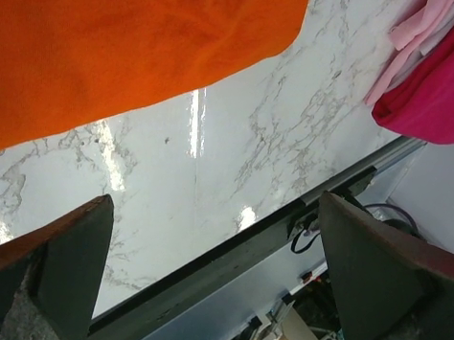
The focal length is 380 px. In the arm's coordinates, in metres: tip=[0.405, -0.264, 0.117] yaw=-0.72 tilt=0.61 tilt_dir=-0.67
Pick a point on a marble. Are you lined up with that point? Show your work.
Marble: at (194, 166)
Where the gripper would land if it went straight down: (132, 100)
Gap right in the image: about 0.054 m
Gap up in the image: about -0.128 m
Image right, in the arm's axes = (cos(yaw), sin(yaw)) = (cos(-0.72), sin(-0.72)) = (0.752, -0.659)
Image up, in the arm's axes = (-sin(yaw), cos(yaw)) = (0.659, 0.752)
Move = gap right * image right + gap up * image up = 0.054 * (0.752, -0.659) + (-0.128) * (0.659, 0.752) = (-0.044, -0.132) m
Goal = tip + move = (0.405, -0.264) + (-0.044, -0.132) = (0.361, -0.396) m
Length of the move = sqrt((-0.044)^2 + (-0.132)^2) = 0.139 m
Lined up (within 0.02 m)? 0.139 >= 0.02, so no
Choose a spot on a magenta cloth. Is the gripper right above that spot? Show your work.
Magenta cloth: at (449, 102)
Where the gripper would land if it went straight down: (132, 100)
Gap right in the image: about 0.335 m
Gap up in the image: about -0.145 m
Image right, in the arm's axes = (cos(yaw), sin(yaw)) = (cos(-0.72), sin(-0.72)) = (0.752, -0.659)
Image up, in the arm's axes = (-sin(yaw), cos(yaw)) = (0.659, 0.752)
Move = gap right * image right + gap up * image up = 0.335 * (0.752, -0.659) + (-0.145) * (0.659, 0.752) = (0.156, -0.330) m
Goal = tip + move = (0.405, -0.264) + (0.156, -0.330) = (0.561, -0.594) m
Length of the move = sqrt(0.156^2 + (-0.330)^2) = 0.365 m
Lined up (within 0.02 m)? 0.365 >= 0.02, so no
